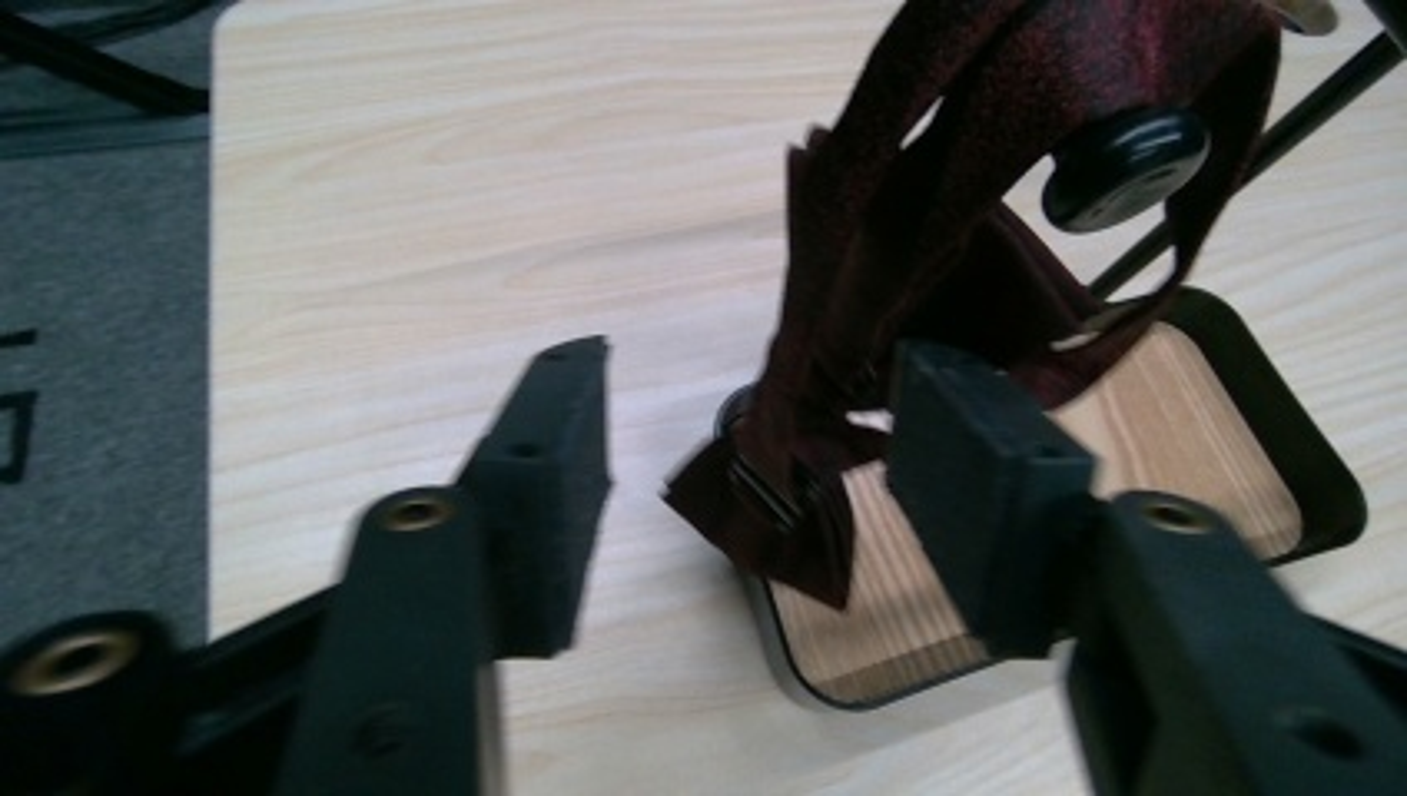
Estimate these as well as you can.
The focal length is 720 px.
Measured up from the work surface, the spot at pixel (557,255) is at 0.0cm.
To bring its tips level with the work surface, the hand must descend 12.6cm.
